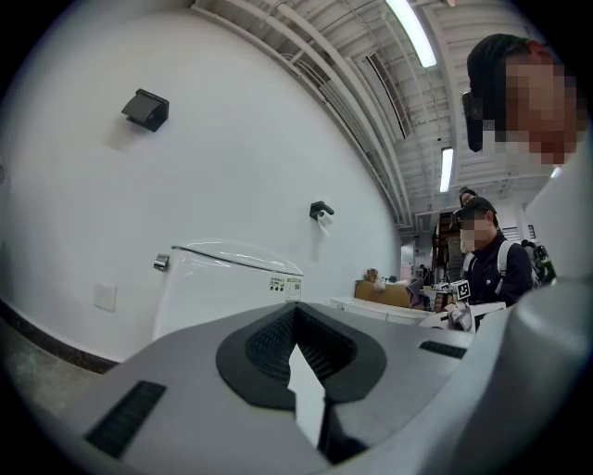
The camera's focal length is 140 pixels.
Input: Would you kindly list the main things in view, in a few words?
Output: Toilet tank, two wall-mounted holders, cardboard box, people, ceiling lights
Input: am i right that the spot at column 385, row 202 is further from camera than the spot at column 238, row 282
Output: yes
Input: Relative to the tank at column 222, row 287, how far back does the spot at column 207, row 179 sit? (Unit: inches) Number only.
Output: 9.9
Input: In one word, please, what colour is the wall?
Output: White
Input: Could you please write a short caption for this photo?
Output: Wrist view beside a white toilet tank
